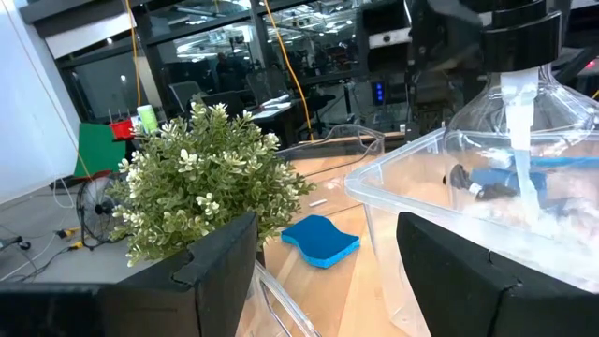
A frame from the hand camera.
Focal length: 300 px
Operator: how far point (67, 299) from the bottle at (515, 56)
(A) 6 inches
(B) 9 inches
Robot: (B) 9 inches
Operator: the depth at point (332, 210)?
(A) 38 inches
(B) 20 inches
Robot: (B) 20 inches
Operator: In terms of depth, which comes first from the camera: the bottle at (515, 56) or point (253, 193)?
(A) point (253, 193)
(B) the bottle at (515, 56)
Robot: (B) the bottle at (515, 56)
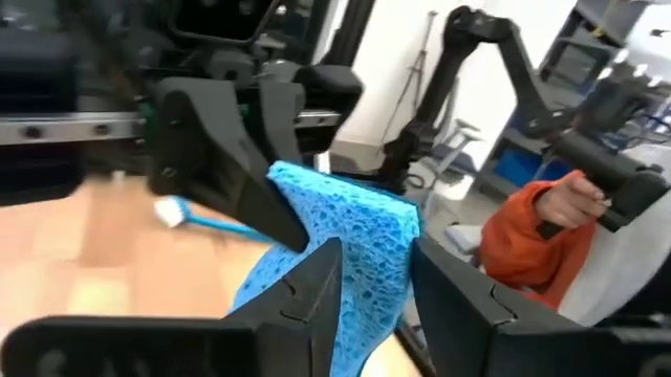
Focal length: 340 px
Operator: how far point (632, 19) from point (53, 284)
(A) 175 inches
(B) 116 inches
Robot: (A) 175 inches
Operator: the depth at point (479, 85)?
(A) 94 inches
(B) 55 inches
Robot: (A) 94 inches
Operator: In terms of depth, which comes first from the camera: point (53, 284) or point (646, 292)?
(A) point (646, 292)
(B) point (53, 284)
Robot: (B) point (53, 284)
